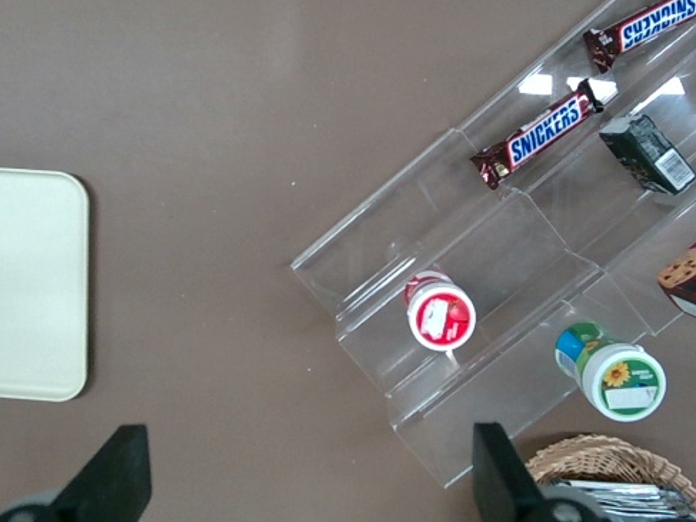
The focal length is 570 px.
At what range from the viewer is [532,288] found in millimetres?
596

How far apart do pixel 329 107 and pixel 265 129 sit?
0.232 feet

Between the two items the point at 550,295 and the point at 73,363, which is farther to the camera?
the point at 73,363

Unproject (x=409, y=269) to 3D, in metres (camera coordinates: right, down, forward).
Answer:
(0.064, 0.009, 0.595)

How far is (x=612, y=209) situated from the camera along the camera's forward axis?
58.4 centimetres

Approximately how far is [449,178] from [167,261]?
313 millimetres

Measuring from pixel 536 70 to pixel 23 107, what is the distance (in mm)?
532

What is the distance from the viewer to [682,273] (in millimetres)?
452

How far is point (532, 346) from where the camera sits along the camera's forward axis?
503 mm

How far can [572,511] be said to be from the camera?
0.335ft

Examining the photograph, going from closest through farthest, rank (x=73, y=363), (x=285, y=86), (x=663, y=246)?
(x=663, y=246), (x=285, y=86), (x=73, y=363)

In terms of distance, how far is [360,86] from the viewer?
57.5cm

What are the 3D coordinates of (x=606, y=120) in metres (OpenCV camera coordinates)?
(0.256, -0.139, 0.556)

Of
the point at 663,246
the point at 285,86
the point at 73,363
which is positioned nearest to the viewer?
the point at 663,246

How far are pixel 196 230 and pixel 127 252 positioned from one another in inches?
3.09

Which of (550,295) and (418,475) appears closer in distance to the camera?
(550,295)

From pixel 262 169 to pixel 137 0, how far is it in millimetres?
212

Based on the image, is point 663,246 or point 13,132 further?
point 13,132

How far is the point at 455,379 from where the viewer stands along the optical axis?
526 millimetres

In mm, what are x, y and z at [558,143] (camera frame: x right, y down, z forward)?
(212, -119, 568)

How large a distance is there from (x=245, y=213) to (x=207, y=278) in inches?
3.20

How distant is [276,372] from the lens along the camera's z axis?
0.626 m

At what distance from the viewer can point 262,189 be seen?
596 millimetres
